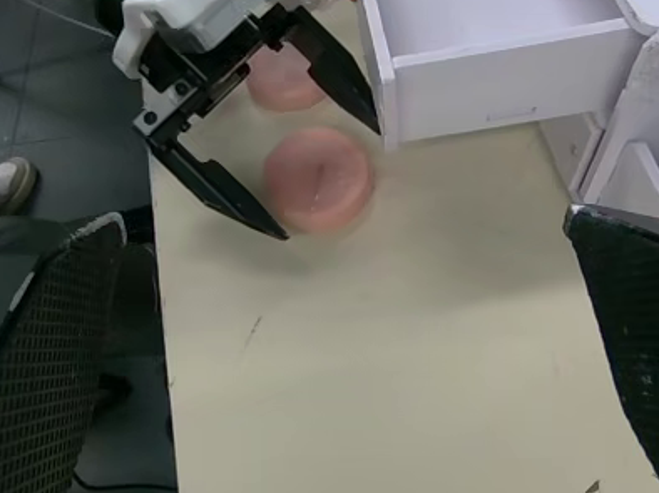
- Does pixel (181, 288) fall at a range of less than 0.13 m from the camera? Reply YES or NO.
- NO
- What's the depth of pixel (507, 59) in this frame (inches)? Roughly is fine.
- 9 in
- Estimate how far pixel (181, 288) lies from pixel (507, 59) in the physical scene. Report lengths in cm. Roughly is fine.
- 18 cm
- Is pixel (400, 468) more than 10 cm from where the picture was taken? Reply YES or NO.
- YES
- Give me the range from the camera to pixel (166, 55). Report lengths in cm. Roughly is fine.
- 26 cm
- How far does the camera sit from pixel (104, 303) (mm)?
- 90 mm
